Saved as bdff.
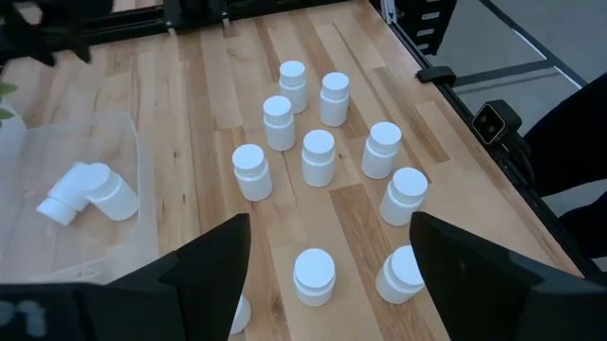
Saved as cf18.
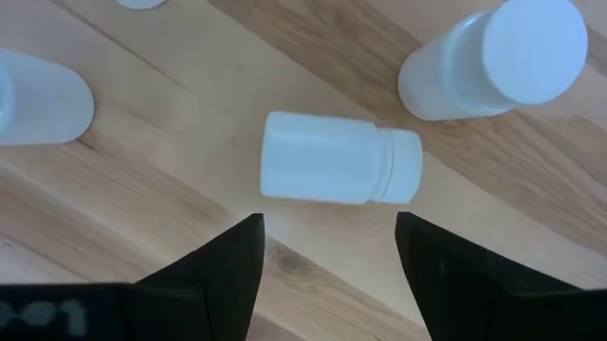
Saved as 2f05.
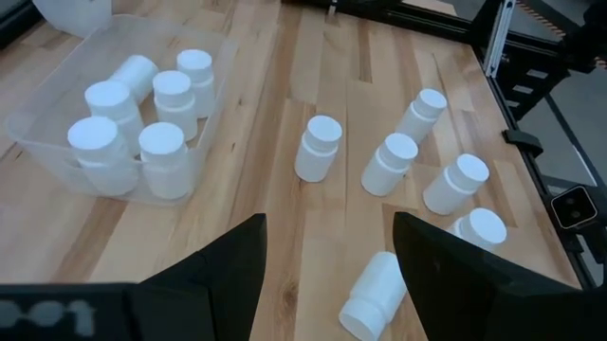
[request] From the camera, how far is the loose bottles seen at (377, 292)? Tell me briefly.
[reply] 252 mm, roughly.
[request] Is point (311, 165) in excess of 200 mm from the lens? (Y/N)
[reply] Y
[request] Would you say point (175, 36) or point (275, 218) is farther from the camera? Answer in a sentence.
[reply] It's point (175, 36).
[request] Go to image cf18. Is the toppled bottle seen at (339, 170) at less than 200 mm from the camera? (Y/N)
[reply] Y
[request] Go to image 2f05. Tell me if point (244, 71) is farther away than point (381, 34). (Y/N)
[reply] N
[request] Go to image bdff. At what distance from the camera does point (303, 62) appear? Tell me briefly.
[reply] 547 mm.
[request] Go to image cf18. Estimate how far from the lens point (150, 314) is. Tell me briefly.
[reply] 42 mm, roughly.
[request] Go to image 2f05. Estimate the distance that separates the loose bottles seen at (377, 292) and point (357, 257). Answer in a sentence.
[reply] It comes to 60 mm.
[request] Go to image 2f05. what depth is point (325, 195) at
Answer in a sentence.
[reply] The camera is 347 mm from point (325, 195).
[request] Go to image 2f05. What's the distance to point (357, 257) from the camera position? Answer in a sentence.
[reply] That's 309 mm.
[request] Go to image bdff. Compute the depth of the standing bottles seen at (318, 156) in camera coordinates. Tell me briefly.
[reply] Around 349 mm.
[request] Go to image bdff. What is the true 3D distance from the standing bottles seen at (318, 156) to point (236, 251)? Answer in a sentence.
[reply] I get 266 mm.
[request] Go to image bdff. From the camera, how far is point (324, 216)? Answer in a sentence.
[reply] I'd say 376 mm.
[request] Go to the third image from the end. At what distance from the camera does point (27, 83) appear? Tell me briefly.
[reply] Roughly 530 mm.
